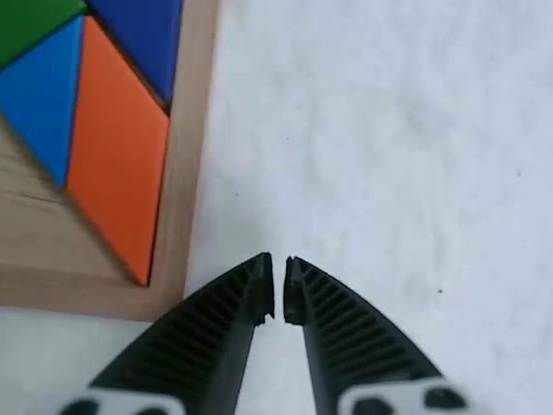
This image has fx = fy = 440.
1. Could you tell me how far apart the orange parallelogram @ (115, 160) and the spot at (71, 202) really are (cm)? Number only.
2.1
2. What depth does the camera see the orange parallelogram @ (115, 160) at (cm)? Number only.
12.2
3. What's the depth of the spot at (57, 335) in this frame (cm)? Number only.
13.4
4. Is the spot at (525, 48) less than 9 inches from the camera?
yes
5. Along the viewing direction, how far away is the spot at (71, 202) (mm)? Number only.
130
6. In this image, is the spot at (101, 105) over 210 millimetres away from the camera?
no
